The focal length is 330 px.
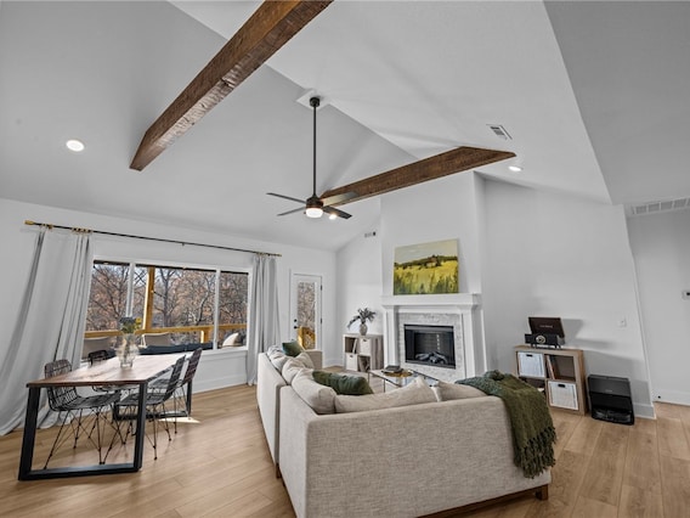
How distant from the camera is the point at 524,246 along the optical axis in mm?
5222

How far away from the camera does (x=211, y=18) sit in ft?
7.73

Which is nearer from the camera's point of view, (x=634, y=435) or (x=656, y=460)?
(x=656, y=460)

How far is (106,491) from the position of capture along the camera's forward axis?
2.50m

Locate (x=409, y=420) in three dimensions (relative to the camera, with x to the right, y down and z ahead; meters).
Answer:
(0.41, 1.01, 2.07)

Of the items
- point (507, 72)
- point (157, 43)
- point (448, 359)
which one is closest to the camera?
point (507, 72)

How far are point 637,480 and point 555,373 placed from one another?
202 centimetres

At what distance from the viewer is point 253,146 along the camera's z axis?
421 cm

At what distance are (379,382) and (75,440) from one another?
13.7ft

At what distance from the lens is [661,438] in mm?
3489

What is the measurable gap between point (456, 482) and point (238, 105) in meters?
3.97

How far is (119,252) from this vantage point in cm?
471

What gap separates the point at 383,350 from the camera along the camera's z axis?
6712 millimetres

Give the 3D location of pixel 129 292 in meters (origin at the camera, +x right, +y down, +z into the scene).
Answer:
(-3.20, 0.49, 4.81)

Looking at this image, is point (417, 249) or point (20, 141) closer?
point (20, 141)

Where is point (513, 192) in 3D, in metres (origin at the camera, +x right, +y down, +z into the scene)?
(2.75, -1.08, 5.38)

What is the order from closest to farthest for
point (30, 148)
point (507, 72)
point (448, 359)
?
point (507, 72), point (30, 148), point (448, 359)

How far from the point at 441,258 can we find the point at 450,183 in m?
1.30

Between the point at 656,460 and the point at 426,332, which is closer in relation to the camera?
the point at 656,460

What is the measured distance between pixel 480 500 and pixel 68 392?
13.0ft

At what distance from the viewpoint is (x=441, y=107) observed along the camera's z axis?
285 cm

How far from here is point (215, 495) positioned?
2.44 metres

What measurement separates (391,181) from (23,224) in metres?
4.83
